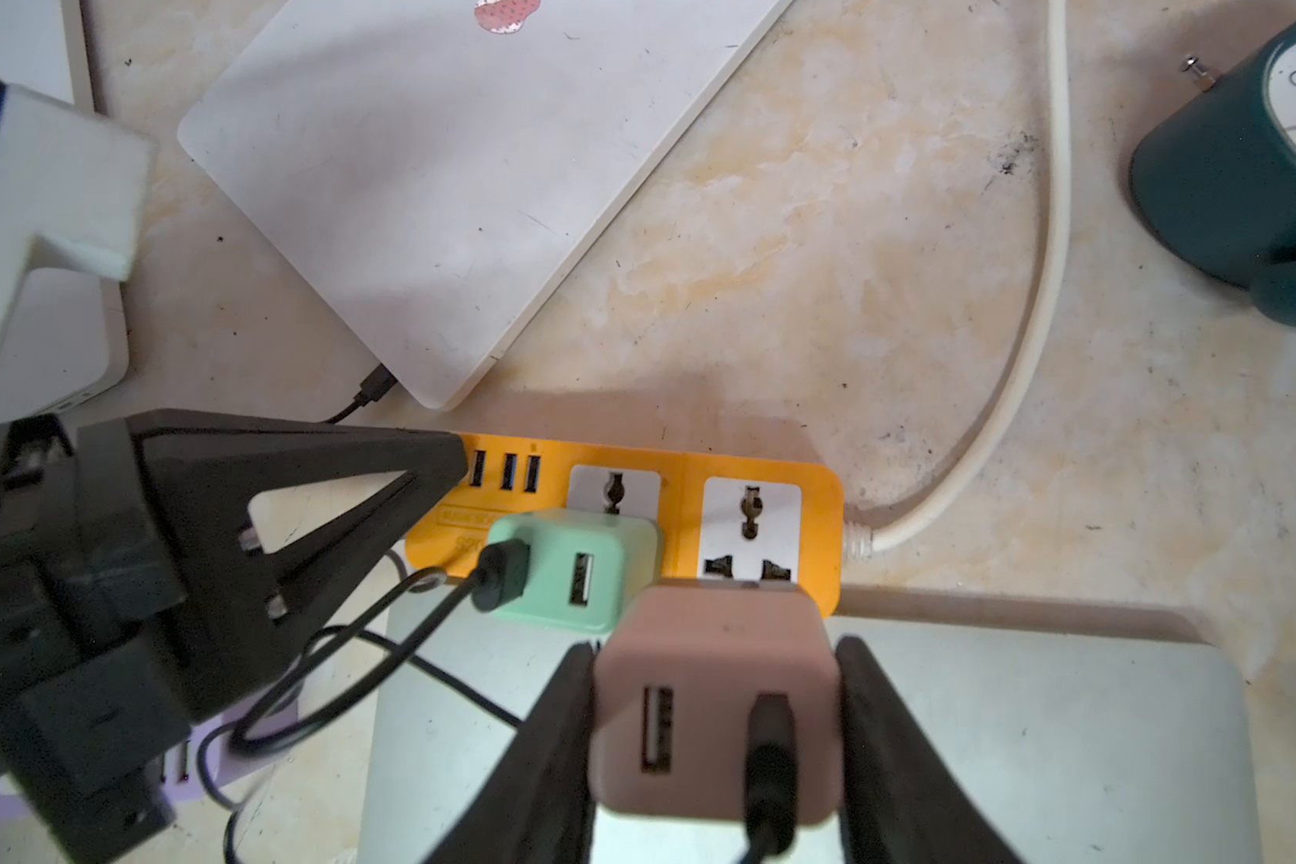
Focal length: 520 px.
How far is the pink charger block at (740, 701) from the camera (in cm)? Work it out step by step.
True size ~ 3.8 cm
Opposite edges: (595, 693), (838, 708)
Size in pixels = sqrt((838 - 595)**2 + (708 - 693)**2) = 243 px
Distance = focal length * true size / size in pixels = 520 * 3.8 / 243 = 8.1 cm
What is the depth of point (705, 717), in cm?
8.2
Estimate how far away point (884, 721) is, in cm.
7.0
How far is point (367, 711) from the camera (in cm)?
21.6
